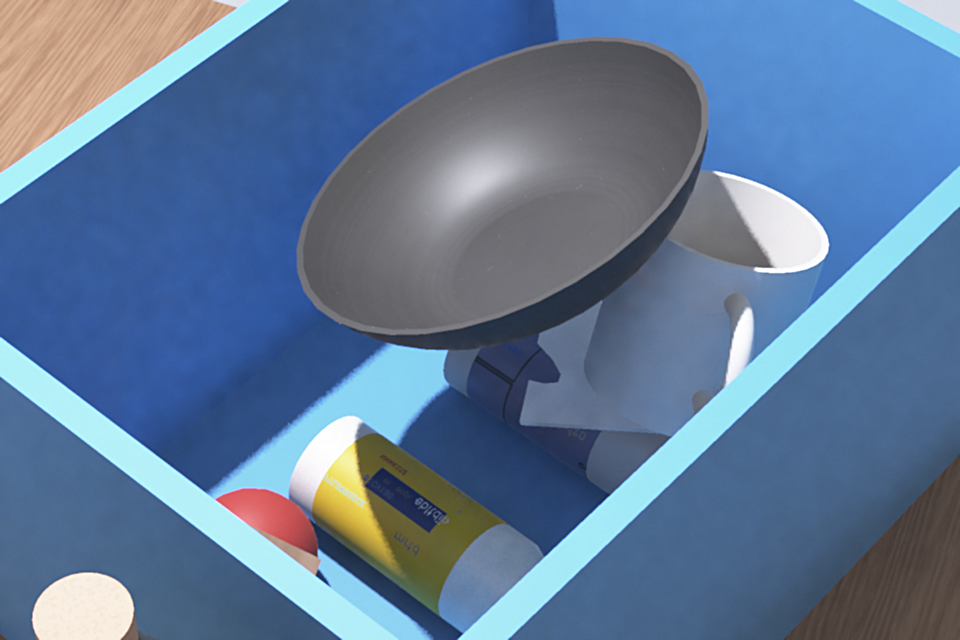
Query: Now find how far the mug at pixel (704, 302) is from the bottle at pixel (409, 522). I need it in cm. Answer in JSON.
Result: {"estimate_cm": 17.0}
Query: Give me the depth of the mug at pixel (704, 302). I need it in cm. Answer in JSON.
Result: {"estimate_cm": 99.6}
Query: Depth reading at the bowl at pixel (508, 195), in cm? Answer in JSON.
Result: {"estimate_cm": 105.4}
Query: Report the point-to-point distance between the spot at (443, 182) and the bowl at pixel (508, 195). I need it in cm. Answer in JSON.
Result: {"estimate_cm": 3.0}
